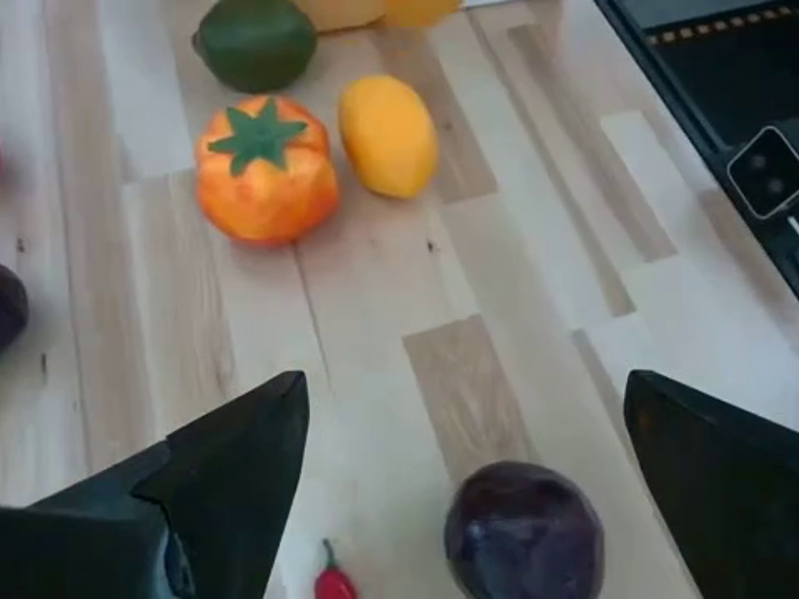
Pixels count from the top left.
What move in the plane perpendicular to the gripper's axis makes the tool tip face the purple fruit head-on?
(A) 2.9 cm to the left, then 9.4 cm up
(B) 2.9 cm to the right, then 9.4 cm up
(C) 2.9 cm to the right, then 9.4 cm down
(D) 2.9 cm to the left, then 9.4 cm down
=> C
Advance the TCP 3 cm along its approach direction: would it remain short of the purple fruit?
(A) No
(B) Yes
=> B
